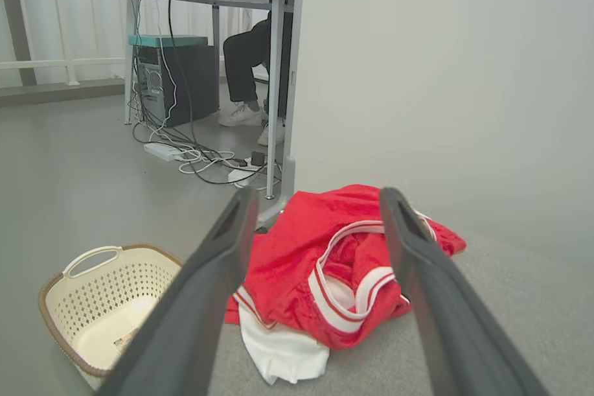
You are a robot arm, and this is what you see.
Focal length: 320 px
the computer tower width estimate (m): 0.47
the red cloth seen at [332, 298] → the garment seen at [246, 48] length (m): 1.69
